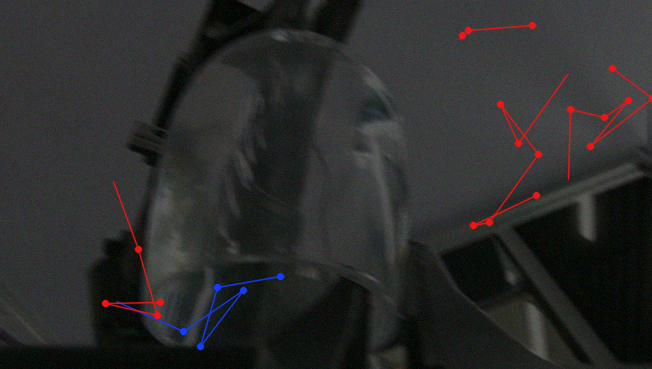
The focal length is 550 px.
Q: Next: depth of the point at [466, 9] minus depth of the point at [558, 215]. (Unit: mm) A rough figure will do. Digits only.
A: -3316
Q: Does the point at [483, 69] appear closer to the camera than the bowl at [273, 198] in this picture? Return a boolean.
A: False
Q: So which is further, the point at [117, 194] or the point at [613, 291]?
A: point at [613, 291]
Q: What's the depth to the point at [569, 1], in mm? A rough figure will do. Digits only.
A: 659
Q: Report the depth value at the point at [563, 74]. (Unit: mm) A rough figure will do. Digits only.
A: 713
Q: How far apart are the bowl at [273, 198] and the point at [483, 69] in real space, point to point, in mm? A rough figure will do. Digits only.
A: 619
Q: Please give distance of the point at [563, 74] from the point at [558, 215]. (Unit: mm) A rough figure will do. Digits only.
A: 3581
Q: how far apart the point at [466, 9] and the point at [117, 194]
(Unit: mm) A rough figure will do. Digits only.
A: 491
